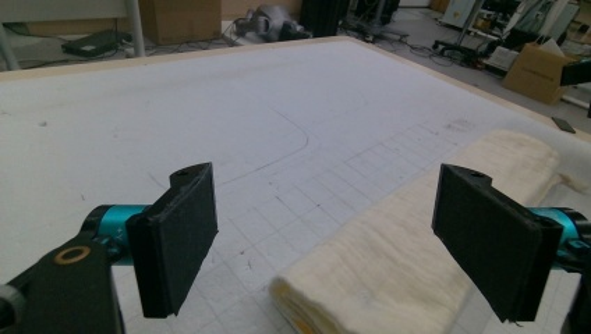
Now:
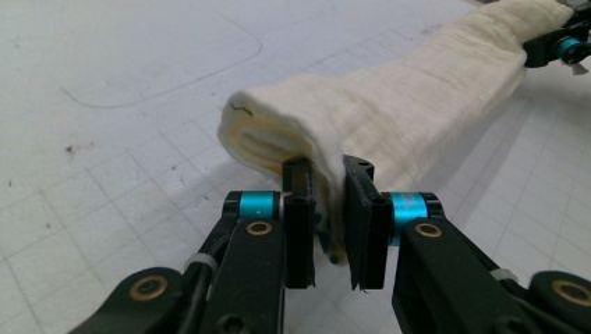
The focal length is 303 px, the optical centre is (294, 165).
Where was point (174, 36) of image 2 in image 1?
[236, 128]
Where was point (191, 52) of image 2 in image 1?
[250, 143]
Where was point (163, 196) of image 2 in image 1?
[235, 280]
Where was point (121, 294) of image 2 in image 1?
on the gripper
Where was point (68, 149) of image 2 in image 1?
hidden
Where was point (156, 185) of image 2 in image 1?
[229, 269]
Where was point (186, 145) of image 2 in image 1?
[251, 231]
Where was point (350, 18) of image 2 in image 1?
[381, 113]
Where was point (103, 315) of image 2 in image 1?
on the gripper
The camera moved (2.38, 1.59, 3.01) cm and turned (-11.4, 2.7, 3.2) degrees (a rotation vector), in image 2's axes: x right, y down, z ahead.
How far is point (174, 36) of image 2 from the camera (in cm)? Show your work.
Match in image 1: (236, 128)
Lens distortion: small
With the camera's turn undone = (236, 128) rotated by (11.4, -2.7, -3.2) degrees = (214, 68)
Shift in x = 214 − 174 = 40 px
Pixels from centre = 214 − 294 = -80 px
Depth = (focal length × move right − pixels from centre × move ahead) ÷ shift = (303 × 2.38 − (-80) × 3.01) ÷ 40 = (721.14 − (-240.8)) ÷ 40 = 961.94 ÷ 40 = 24.0 cm
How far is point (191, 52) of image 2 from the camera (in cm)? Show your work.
Match in image 1: (250, 143)
Lens distortion: small
With the camera's turn undone = (250, 143) rotated by (11.4, -2.7, -3.2) degrees = (231, 83)
Shift in x = 231 − 191 = 40 px
Pixels from centre = 231 − 294 = -63 px
Depth = (focal length × move right − pixels from centre × move ahead) ÷ shift = (303 × 2.38 − (-63) × 3.01) ÷ 40 = (721.14 − (-189.63)) ÷ 40 = 910.77 ÷ 40 = 22.8 cm
